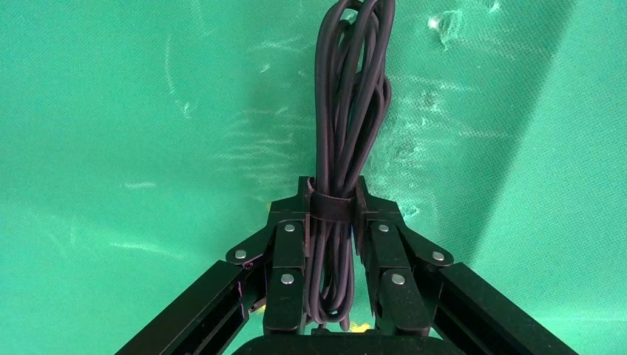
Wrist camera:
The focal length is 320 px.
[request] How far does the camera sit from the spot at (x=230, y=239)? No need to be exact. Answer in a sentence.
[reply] The spot at (x=230, y=239) sits about 7 inches away.
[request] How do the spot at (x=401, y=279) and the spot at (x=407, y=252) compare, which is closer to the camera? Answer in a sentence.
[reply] That's the spot at (x=401, y=279).
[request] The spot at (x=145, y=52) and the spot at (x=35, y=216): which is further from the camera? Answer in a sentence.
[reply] I think the spot at (x=35, y=216).
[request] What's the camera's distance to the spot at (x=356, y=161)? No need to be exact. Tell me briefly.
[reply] Roughly 6 inches from the viewpoint.
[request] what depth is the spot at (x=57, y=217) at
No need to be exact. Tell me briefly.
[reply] Approximately 8 inches.
